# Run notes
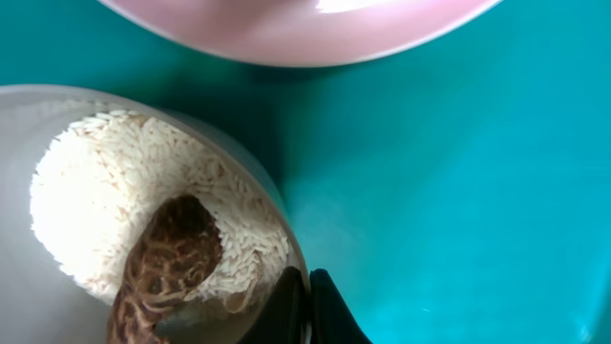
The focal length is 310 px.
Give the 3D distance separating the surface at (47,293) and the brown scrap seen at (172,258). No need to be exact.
Around 2 inches
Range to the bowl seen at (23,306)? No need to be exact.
Around 4 inches
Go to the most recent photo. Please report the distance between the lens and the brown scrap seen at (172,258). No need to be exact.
Around 4 inches
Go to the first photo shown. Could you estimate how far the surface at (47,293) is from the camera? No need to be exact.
Around 5 inches
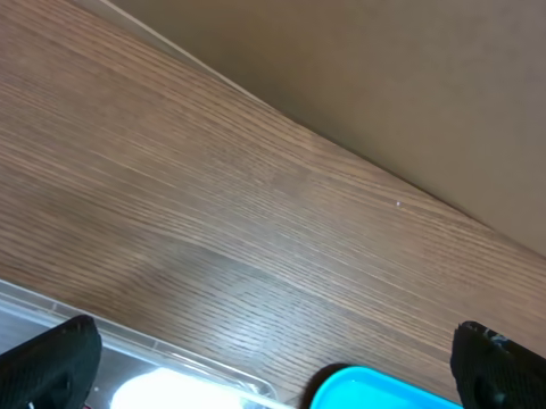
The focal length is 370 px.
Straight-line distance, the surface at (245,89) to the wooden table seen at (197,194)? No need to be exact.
Around 5 inches
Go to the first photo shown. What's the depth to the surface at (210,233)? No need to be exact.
Around 5 inches
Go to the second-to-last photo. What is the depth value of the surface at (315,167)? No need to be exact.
Around 5 inches
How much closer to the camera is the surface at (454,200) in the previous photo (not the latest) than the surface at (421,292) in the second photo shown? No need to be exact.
10 inches
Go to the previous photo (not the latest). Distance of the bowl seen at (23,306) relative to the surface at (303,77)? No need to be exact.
Around 5 inches
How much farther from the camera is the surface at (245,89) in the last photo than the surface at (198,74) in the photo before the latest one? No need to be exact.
11 inches
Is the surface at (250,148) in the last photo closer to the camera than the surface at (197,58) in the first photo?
Nope
